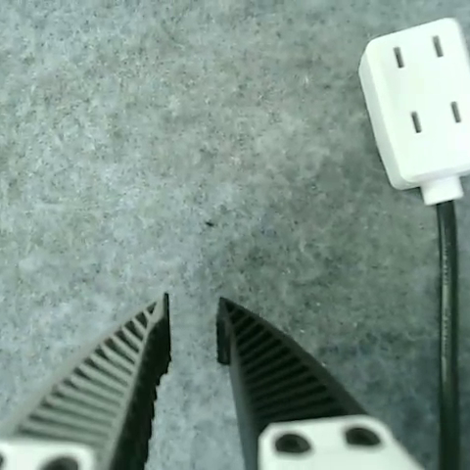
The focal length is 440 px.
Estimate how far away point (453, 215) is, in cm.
14.9
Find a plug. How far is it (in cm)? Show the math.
Pixel: (417, 73)
Edge pixels: (404, 30), (451, 199)
Apparent size = √((451 - 404)² + (199 - 30)²) = 175 px
Real size ≈ 5.6 cm
Distance = focal length × real size / apparent size = 440 × 5.6 / 175 = 14.1 cm
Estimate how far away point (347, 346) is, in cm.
14.9
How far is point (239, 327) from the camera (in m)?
0.12
